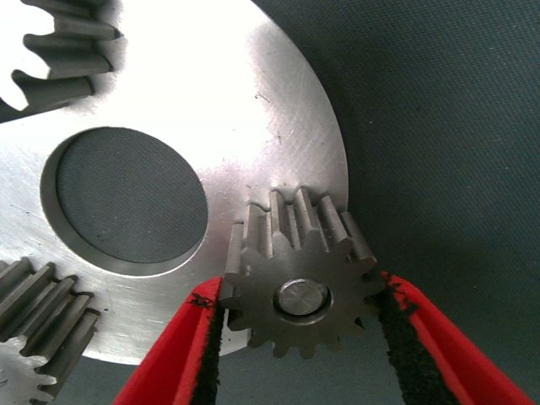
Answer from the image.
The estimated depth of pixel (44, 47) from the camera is 0.066 meters.
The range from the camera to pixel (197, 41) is 0.080 meters.
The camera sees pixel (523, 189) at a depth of 0.111 meters.
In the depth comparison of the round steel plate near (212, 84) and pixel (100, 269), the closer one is the round steel plate near (212, 84).
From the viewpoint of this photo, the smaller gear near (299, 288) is 0.081 meters away.
